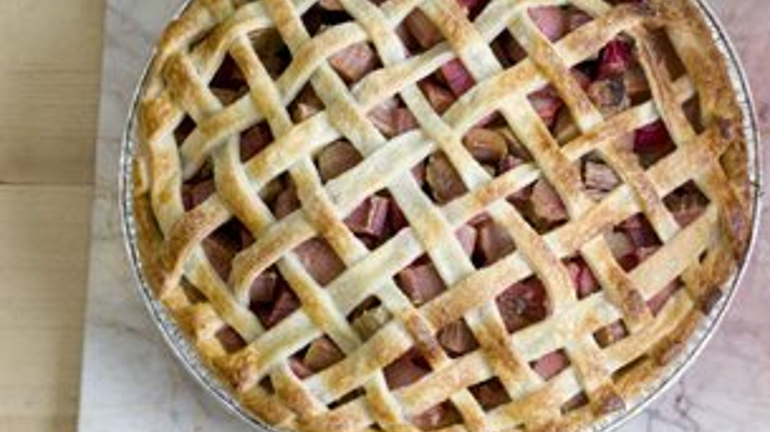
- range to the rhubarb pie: 38.6 inches.
